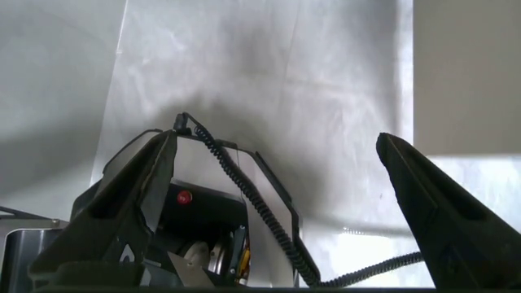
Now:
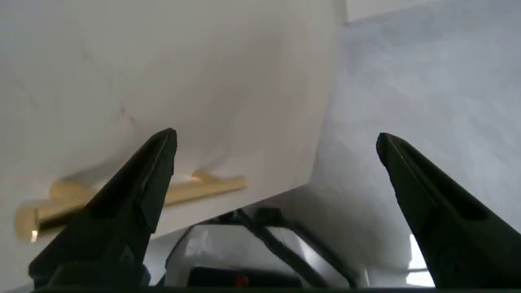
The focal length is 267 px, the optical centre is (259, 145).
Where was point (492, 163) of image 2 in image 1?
[504, 164]
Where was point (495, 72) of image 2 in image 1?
out of view
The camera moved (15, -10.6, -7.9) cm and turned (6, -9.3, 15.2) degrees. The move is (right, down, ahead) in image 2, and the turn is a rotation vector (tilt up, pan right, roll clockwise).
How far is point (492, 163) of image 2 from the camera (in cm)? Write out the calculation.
Same point in image 1: (504, 164)
Lens distortion: small
With the camera's turn undone = (504, 164) rotated by (-6, 9.3, -15.2) degrees = (598, 114)
Shift in x = 598 − 492 = 106 px
Pixels from centre = 598 − 259 = 339 px
Depth = (focal length × move right − pixels from centre × move ahead) ÷ shift = (267 × 15 − 339 × (-7.9)) ÷ 106 = (4005 − (-2678.1)) ÷ 106 = 6683.1 ÷ 106 = 63.0 cm
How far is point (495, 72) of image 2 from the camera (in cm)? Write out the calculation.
Same point in image 1: out of view, so can't triangulate
Depth ≈ 62.5 cm
